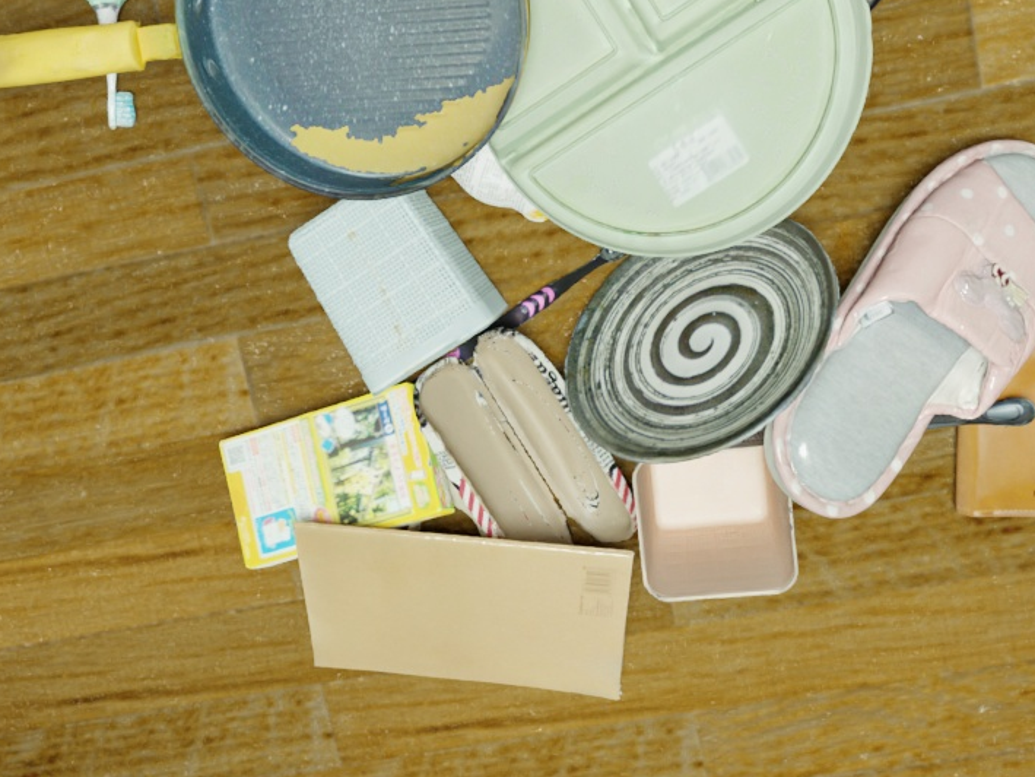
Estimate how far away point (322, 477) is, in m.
0.853
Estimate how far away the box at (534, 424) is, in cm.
84.9
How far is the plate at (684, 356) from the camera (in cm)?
79.9
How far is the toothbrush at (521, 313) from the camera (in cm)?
86.6
